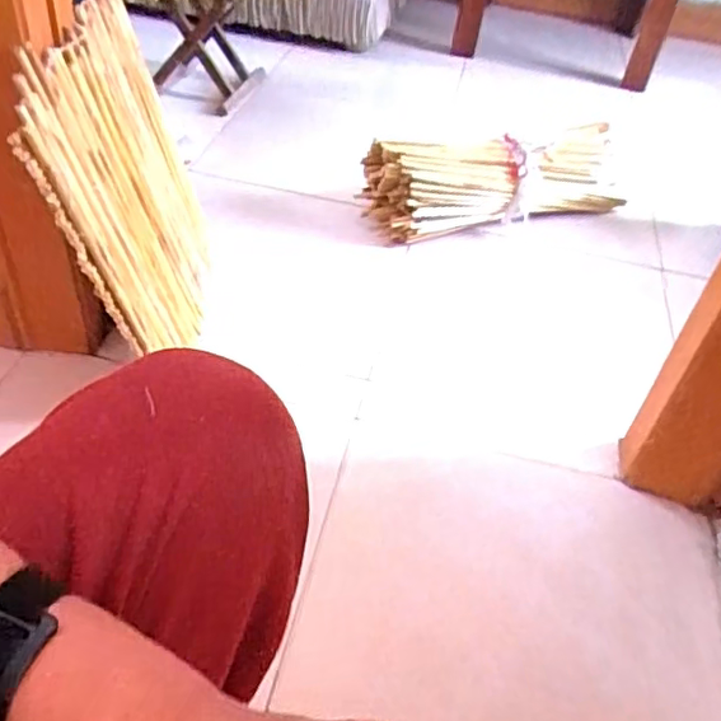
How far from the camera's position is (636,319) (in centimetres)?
138.6

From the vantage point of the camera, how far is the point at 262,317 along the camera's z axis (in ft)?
5.03

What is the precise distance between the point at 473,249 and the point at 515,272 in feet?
0.32

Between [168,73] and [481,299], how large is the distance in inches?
34.42

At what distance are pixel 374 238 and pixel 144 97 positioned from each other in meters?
0.52

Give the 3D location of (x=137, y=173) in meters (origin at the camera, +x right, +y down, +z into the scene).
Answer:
(-0.296, -0.249, 0.939)

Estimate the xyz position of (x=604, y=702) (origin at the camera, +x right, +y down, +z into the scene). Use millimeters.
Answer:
(259, 363, 753)

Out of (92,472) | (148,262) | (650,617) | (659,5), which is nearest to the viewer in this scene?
(92,472)

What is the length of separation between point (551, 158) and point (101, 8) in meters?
0.84

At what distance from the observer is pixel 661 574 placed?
2.899 feet

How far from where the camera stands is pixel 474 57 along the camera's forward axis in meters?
1.97

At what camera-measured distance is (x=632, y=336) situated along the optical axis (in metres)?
1.39

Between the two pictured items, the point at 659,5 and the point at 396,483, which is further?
the point at 659,5

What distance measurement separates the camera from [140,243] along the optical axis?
0.92 metres

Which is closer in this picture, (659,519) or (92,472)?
(92,472)

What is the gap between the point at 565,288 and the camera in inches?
55.27

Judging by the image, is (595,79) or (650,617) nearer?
(650,617)

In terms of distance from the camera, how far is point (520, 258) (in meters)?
1.40

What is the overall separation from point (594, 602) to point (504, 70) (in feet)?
5.25

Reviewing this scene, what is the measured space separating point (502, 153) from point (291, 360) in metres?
0.61

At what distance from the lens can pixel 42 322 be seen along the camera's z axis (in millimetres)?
1068

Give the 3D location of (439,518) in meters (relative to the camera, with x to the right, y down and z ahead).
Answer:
(0.098, 0.196, 0.881)

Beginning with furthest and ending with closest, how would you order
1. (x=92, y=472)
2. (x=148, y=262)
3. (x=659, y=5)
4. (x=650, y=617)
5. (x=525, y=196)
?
(x=659, y=5) → (x=525, y=196) → (x=148, y=262) → (x=650, y=617) → (x=92, y=472)
